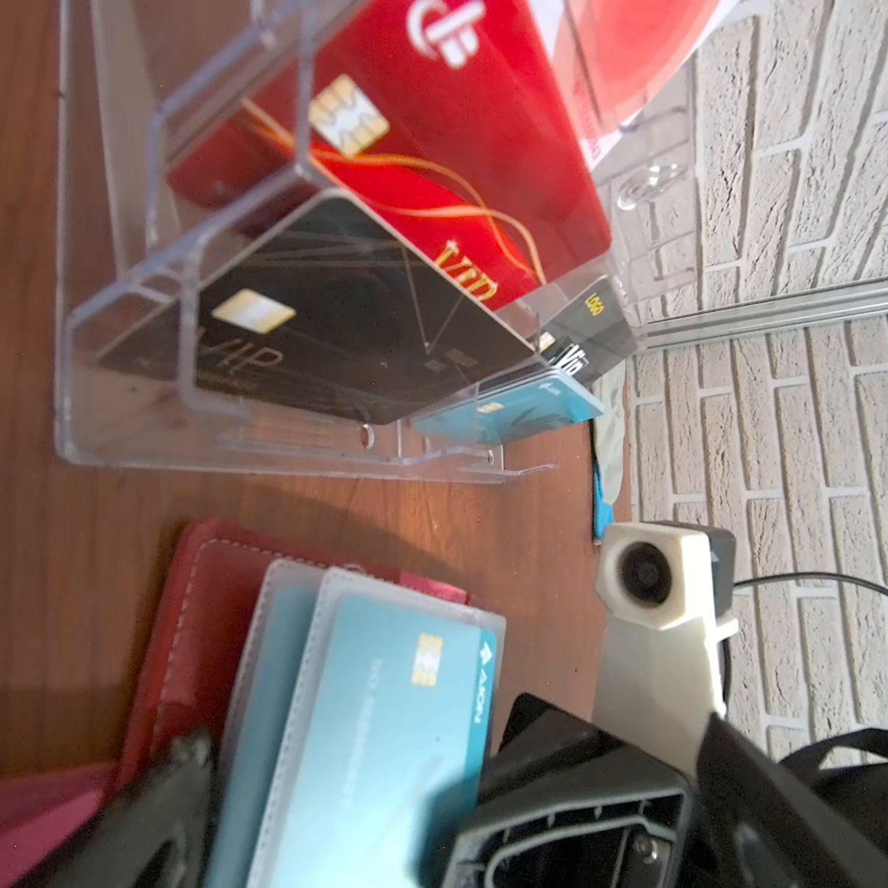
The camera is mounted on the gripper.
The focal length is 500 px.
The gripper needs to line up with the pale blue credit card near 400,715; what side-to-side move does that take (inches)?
Left: 0.4 in
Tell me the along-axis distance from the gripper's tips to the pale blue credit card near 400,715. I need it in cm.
Approximately 0.7 cm
